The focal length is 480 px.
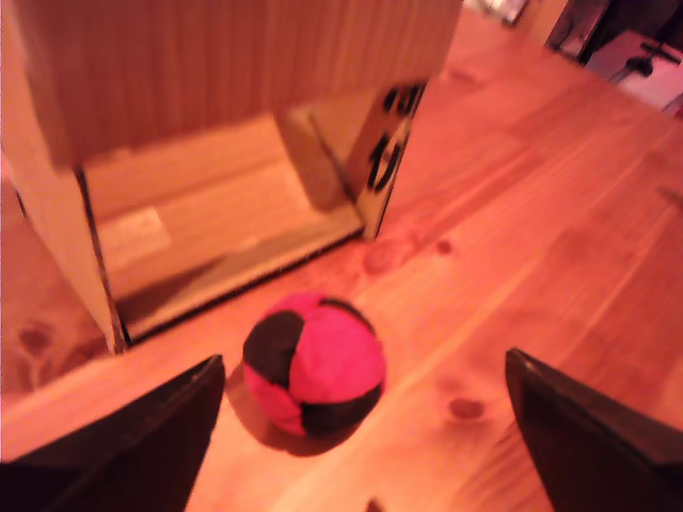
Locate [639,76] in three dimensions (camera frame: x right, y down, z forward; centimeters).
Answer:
(86.5, -54.0, 141.6)

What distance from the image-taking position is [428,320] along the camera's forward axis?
252mm

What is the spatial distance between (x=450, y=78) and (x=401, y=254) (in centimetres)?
23.8

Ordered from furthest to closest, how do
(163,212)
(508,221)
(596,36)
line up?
(596,36), (508,221), (163,212)

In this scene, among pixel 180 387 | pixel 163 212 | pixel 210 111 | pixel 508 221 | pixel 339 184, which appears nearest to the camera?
pixel 180 387

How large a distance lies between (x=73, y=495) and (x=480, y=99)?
0.42 m

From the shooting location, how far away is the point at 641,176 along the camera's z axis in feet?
1.28

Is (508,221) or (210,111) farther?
(508,221)

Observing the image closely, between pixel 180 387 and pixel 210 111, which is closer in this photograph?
pixel 180 387

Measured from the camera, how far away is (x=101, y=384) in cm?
19.7

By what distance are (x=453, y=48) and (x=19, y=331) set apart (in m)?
0.45

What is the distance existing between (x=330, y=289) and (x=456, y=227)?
10.1cm

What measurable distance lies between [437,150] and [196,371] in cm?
28.6

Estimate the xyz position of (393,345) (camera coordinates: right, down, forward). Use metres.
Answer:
(0.024, 0.042, 0.237)

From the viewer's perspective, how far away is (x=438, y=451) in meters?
0.21

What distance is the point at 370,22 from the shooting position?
16.6 cm

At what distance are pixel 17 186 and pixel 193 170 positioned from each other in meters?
0.08

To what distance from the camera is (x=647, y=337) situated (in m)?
0.27

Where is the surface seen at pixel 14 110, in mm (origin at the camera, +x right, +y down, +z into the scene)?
(-105, -48, 153)

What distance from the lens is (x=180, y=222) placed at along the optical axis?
22.3 centimetres

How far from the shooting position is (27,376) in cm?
19.4

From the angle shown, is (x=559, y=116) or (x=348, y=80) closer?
(x=348, y=80)

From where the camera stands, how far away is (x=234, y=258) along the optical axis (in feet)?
0.76
